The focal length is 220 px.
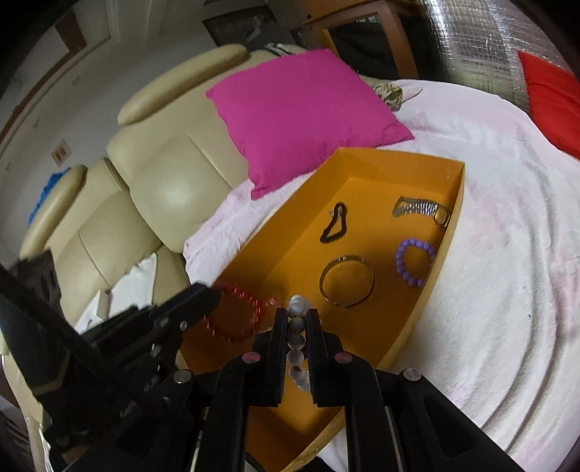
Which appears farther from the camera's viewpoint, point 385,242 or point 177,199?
point 177,199

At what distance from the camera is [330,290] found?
24.2 centimetres

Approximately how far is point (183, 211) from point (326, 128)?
385 mm

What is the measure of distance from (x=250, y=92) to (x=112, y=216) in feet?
1.895

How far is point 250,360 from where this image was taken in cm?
7.7

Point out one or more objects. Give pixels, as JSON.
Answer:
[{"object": "white bead bracelet", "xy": [296, 340]}]

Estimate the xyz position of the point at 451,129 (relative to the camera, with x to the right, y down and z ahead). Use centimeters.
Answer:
(37.8, -30.1, 36.7)

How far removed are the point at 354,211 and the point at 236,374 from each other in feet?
0.913

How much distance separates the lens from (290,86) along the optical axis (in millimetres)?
393

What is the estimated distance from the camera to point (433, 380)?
0.141m

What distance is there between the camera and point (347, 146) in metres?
0.405

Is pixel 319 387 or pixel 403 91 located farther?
pixel 403 91

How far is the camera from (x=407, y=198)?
26.2 cm

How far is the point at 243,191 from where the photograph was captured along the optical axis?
0.498 meters

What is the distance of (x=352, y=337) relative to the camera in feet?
0.652

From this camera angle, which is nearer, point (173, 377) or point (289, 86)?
point (173, 377)

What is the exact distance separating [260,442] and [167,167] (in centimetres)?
60.0

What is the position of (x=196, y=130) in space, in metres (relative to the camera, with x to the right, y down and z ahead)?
(-0.259, -0.335, 0.486)
